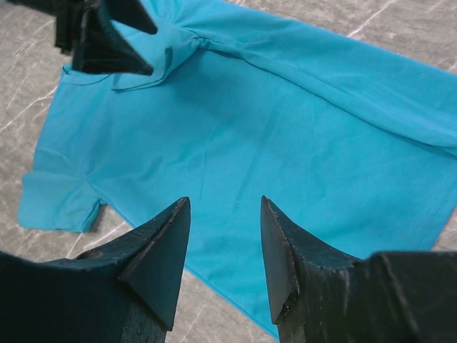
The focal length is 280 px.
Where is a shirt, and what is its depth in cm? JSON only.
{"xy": [271, 142], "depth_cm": 35.5}
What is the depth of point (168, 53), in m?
0.410
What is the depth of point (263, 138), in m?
0.359
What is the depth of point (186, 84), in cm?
40.7
